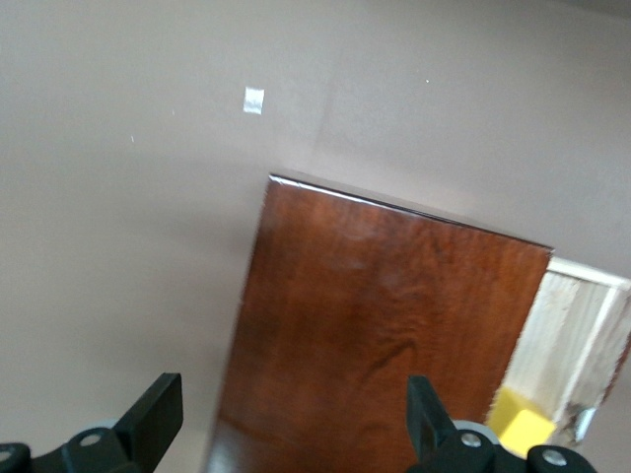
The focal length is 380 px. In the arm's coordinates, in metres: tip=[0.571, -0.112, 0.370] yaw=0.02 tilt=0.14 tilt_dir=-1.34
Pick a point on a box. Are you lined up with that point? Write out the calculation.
Box: pixel (385, 325)
Going straight down, the gripper lands at: (300, 269)
Gap right in the image ≈ 0.074 m
Gap up in the image ≈ -0.054 m
Image right, in the arm's axes = (cos(yaw), sin(yaw)) = (cos(0.02), sin(0.02)) = (1.000, 0.020)
Image up, in the arm's axes = (-sin(yaw), cos(yaw)) = (-0.020, 1.000)
Move = gap right * image right + gap up * image up = 0.074 * (1.000, 0.020) + (-0.054) * (-0.020, 1.000) = (0.075, -0.053) m
Target = tip + move = (0.571, -0.112) + (0.075, -0.053) = (0.646, -0.165) m
Length of the move = sqrt(0.075^2 + (-0.053)^2) = 0.092 m
Lined up (within 0.02 m)? 0.092 >= 0.02, so no
